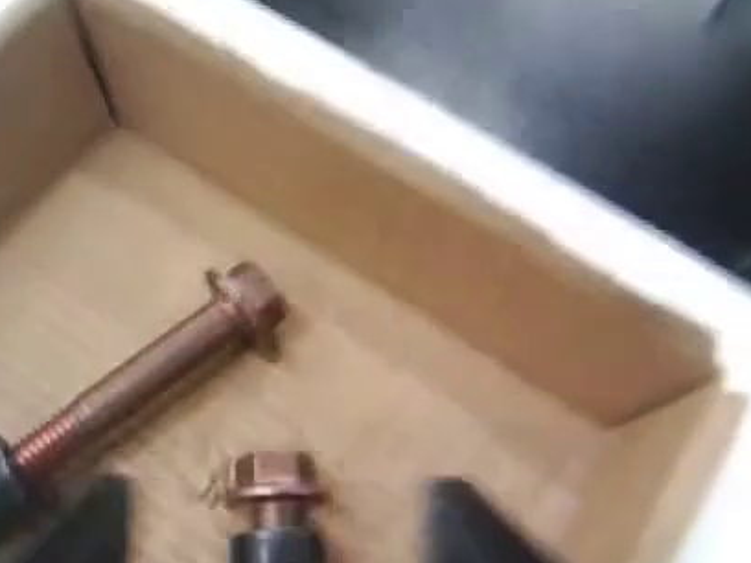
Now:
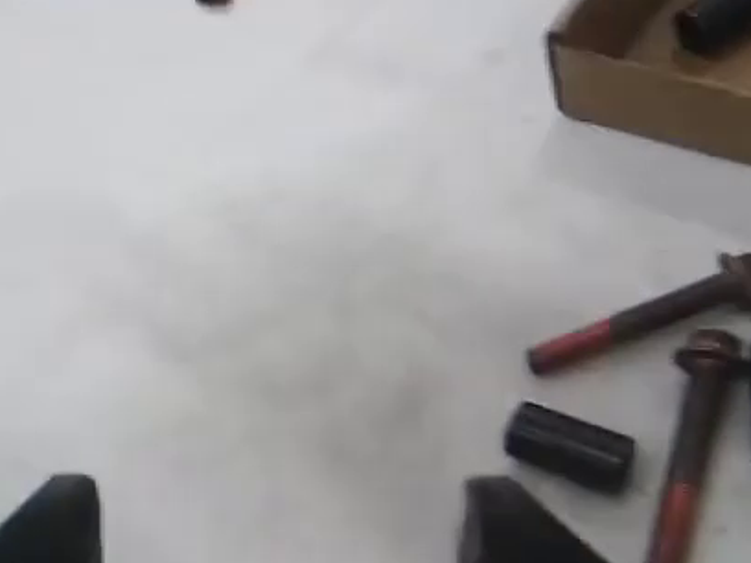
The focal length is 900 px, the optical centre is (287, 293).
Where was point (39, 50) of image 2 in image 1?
out of view
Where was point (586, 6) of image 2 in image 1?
out of view
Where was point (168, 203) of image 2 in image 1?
out of view
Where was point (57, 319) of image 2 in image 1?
out of view
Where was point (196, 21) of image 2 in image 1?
out of view
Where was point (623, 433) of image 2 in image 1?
out of view
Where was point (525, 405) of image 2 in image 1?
out of view
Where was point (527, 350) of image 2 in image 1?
out of view
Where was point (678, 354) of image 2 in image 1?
out of view
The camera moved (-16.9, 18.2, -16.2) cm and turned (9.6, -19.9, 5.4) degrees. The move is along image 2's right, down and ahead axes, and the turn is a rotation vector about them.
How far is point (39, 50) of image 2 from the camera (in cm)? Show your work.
Same point in image 1: out of view, so can't triangulate
Depth ~ 52.7 cm
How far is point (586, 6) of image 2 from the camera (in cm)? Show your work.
Same point in image 1: out of view, so can't triangulate
Depth ~ 33.1 cm
